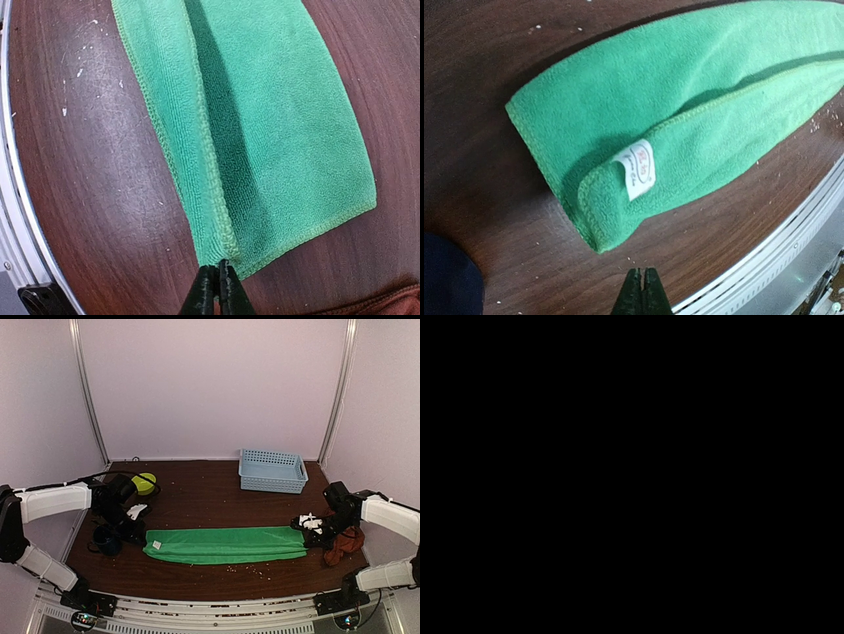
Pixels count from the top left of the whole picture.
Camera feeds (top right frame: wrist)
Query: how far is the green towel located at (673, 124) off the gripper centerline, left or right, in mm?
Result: Close to 19 millimetres to the right.
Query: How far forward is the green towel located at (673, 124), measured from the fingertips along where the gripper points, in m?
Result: About 0.066 metres, forward only.
